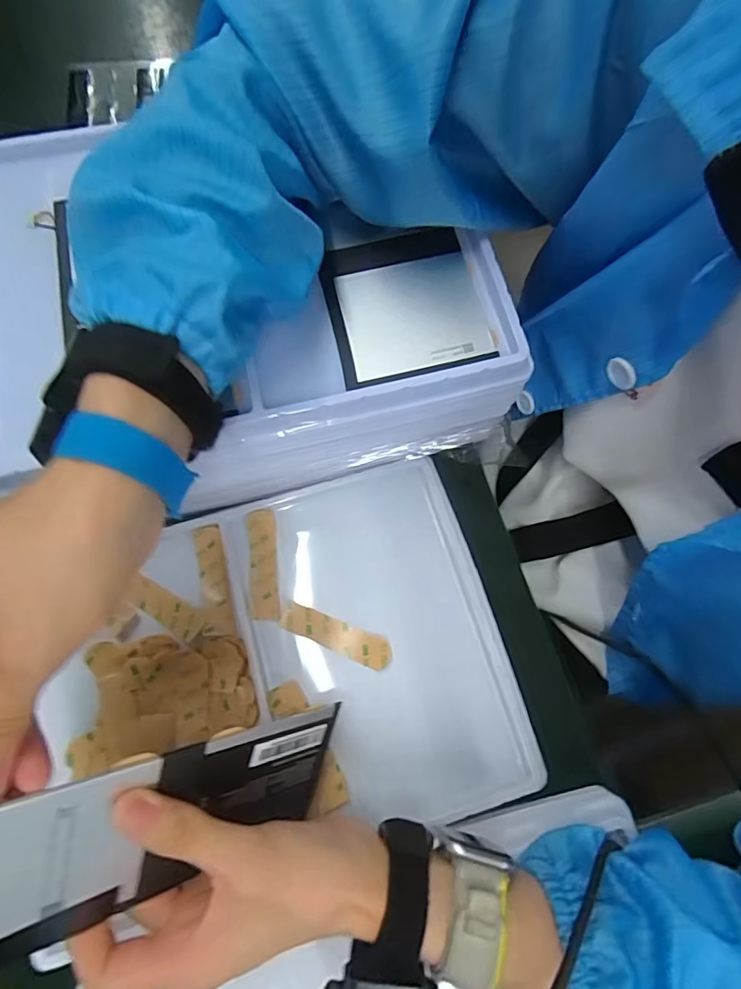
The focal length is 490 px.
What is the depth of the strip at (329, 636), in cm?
34.3
